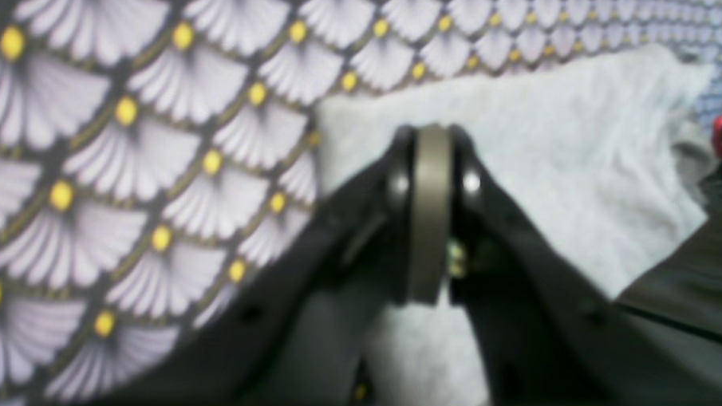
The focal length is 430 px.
Who's closer to the camera, pixel column 676, row 217 or pixel column 133, row 343?
Pixel column 133, row 343.

Who's closer to the camera, pixel column 304, row 287 or pixel column 597, row 194?
Pixel column 304, row 287.

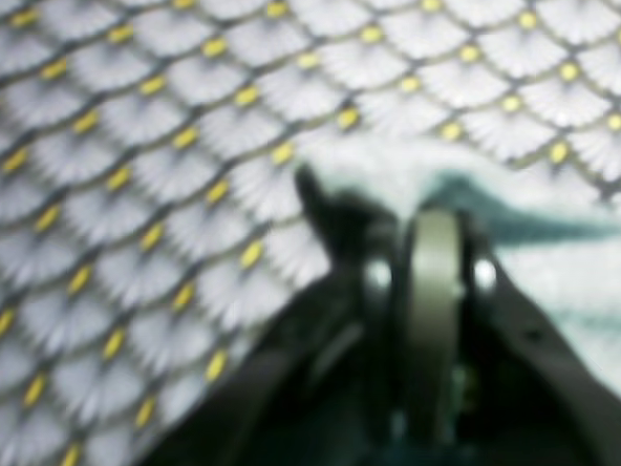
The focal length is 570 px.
Who's closer to the camera, pixel column 159, row 357 or pixel column 245, row 24?
Pixel column 159, row 357.

